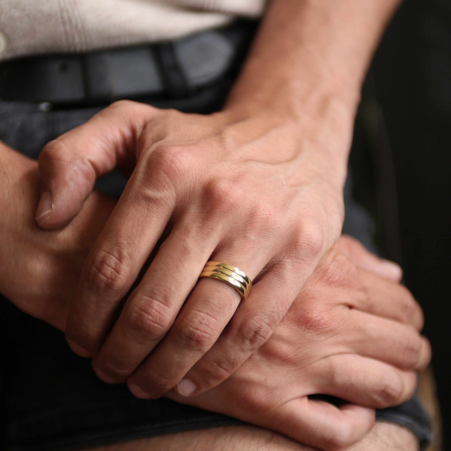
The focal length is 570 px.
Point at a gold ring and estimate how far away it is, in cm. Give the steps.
Location: (228, 277)
Endpoints: (205, 264), (250, 288)
Span in the image = sqrt((250 - 205)^2 + (288 - 264)^2) = 51 px
Real span: about 2.1 cm
Depth = focal length * real span / span in the image = 570 * 2.1 / 51 = 23.5 cm
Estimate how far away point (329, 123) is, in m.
0.323
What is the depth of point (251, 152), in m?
0.268
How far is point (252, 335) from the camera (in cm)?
23.7
